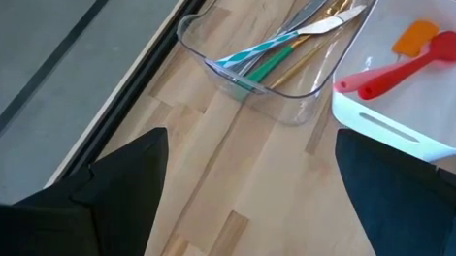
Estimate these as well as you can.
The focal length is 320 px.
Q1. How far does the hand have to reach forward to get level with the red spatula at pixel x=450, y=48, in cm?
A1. Close to 27 cm.

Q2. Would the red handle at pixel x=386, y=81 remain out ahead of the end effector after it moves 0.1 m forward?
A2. yes

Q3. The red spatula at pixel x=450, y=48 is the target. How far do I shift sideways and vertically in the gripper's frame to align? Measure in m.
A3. Move the gripper 0.26 m right and 0.03 m down.

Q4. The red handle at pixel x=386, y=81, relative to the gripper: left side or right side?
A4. My answer: right.

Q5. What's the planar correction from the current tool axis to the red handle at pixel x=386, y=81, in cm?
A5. In the gripper frame, pointing the fingers straight at the red handle at pixel x=386, y=81 calls for a shift of 15 cm right and 5 cm down.

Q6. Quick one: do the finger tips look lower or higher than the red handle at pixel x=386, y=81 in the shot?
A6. In the shot, the finger tips appear lower than the red handle at pixel x=386, y=81.

